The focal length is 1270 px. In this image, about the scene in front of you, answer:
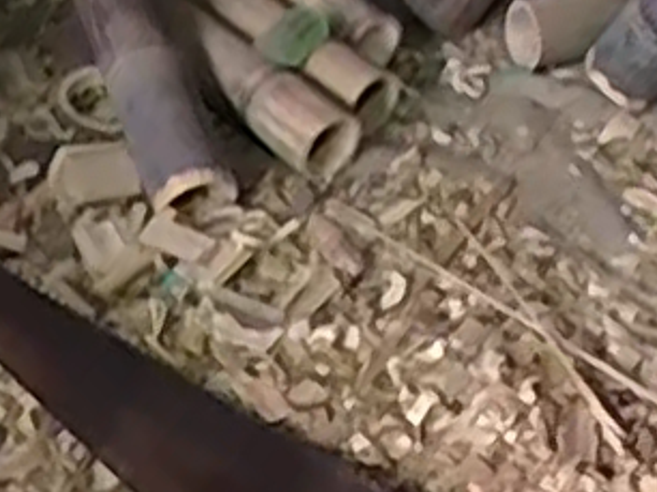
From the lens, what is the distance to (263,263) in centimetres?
83.1

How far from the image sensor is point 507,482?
2.327 ft

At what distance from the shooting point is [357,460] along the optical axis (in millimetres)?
723

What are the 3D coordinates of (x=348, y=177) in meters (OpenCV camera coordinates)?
(0.015, -0.048, 0.898)

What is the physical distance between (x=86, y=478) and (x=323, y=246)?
0.230m

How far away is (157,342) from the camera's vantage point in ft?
2.525

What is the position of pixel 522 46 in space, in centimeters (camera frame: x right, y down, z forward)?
(15.4, -15.7, 101.5)

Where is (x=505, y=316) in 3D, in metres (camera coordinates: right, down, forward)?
(0.111, 0.045, 0.790)

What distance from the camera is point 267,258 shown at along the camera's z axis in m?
0.834

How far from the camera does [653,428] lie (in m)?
0.732

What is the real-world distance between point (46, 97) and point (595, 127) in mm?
407

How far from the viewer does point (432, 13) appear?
1052mm

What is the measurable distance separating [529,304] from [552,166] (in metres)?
0.161

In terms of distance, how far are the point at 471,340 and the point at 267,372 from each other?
0.419ft

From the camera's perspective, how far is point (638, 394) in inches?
29.62

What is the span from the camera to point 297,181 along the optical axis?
87.7cm

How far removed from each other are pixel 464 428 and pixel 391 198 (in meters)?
0.207

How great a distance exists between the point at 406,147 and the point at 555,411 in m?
0.263
